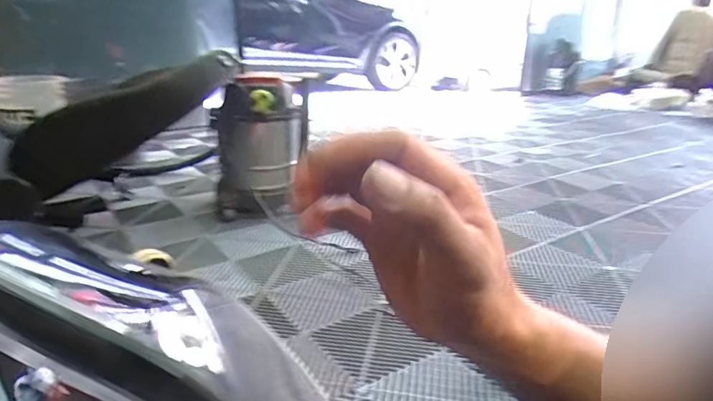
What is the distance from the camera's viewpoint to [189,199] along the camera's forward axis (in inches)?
66.13

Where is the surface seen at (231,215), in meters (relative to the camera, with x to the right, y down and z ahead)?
(-0.385, 0.047, 1.495)

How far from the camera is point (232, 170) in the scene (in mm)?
1493

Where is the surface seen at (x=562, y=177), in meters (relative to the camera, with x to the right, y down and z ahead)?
(0.775, -0.085, 1.835)

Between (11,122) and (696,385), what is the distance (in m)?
2.246

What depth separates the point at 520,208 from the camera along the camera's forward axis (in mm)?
1569

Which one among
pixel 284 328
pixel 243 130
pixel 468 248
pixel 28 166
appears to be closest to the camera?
pixel 468 248

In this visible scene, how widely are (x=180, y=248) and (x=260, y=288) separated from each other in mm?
408

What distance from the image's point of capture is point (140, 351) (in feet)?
0.703

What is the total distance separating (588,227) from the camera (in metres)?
1.455

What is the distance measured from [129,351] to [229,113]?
124.8 cm

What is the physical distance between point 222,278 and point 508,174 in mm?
1232

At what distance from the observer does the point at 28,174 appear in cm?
121.4

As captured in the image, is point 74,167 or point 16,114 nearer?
point 74,167

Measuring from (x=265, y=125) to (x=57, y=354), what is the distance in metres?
1.256

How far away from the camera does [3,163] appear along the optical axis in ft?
3.911

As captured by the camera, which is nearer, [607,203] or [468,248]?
[468,248]

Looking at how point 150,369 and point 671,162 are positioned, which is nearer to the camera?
point 150,369

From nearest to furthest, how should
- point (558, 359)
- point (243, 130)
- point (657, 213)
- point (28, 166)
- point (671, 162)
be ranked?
1. point (558, 359)
2. point (28, 166)
3. point (243, 130)
4. point (657, 213)
5. point (671, 162)

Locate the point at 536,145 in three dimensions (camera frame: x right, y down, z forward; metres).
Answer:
(0.857, -0.265, 2.320)

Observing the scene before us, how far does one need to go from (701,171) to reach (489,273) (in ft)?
7.190

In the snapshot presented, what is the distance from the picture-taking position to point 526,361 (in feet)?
0.854

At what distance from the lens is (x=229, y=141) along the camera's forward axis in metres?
1.441
